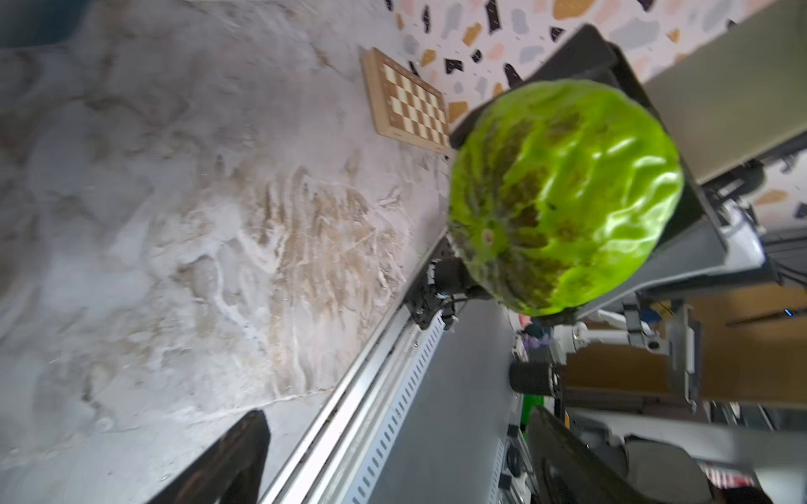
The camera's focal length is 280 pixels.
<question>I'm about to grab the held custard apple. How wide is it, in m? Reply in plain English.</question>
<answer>Maybe 0.061 m.</answer>
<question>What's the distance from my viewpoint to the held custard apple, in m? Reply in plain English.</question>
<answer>The held custard apple sits about 0.074 m away.</answer>
